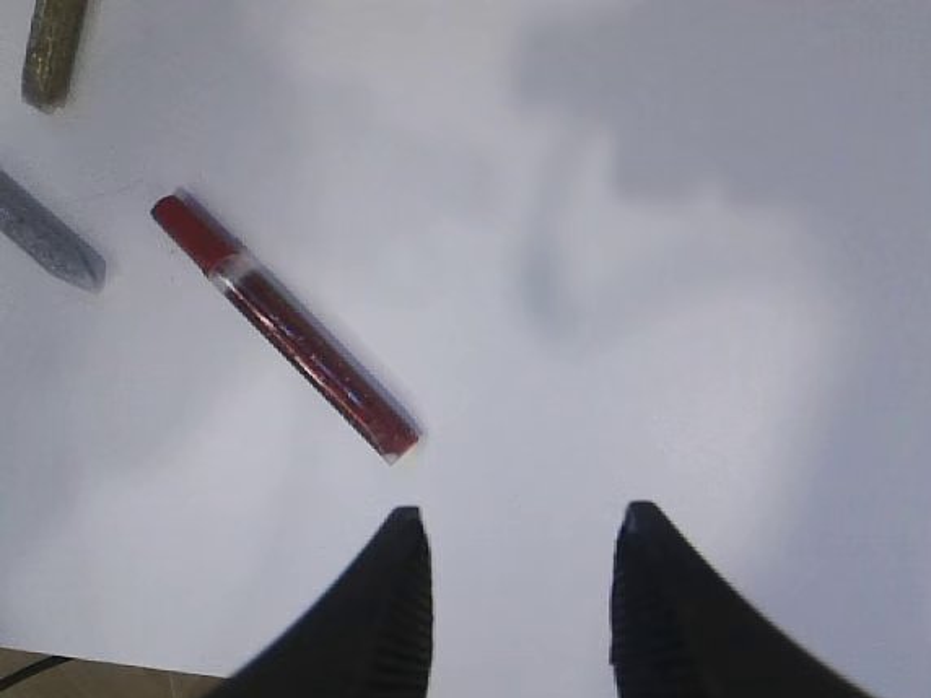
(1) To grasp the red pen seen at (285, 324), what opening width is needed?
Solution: 0.7 inches.
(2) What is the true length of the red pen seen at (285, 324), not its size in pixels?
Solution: 5.1 inches.
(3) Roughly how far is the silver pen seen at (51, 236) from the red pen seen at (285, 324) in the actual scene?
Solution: 4.4 inches.
